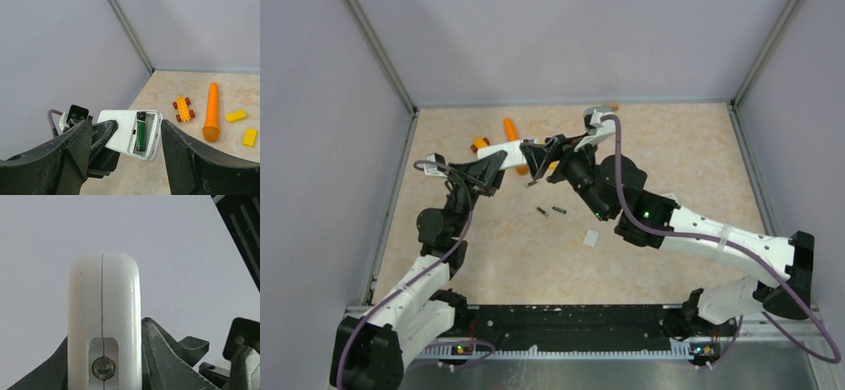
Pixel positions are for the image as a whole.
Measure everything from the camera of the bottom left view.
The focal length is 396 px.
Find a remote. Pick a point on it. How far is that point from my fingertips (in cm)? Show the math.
Where the fingertips would meet: at (114, 331), depth ≈ 14.9 cm
Remote: at (102, 289), depth ≈ 8.9 cm
Forward = object depth − fingertip depth = 8.9 − 14.9 = -6.0 cm
Right of the fingertips ≈ -0.3 cm
Down from the fingertips ≈ -1.7 cm
Straight-line distance = √(forward² + right² + down²) = √((-6.0)² + (-0.3)² + (-1.7)²) = 6.2 cm
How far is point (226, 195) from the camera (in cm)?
264.1
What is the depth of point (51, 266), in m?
0.92
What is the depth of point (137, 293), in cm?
9.3
